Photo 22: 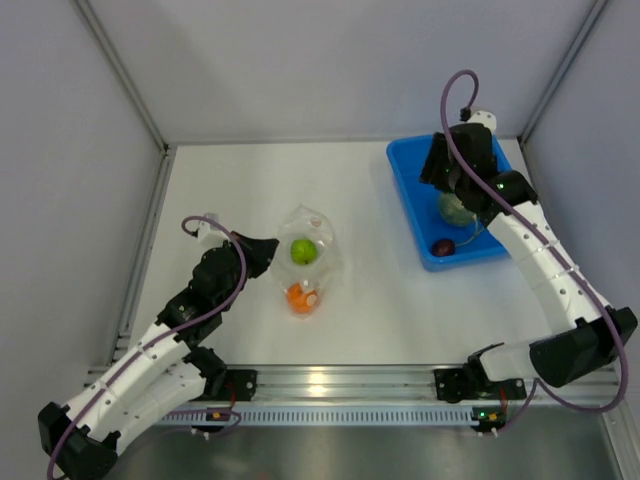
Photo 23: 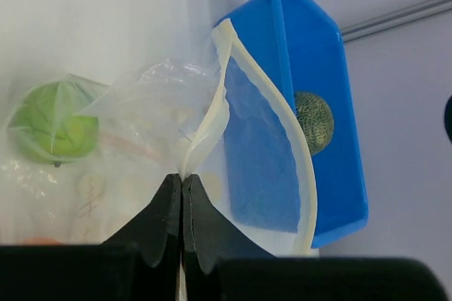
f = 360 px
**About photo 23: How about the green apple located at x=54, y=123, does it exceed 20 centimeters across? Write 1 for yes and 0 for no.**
0

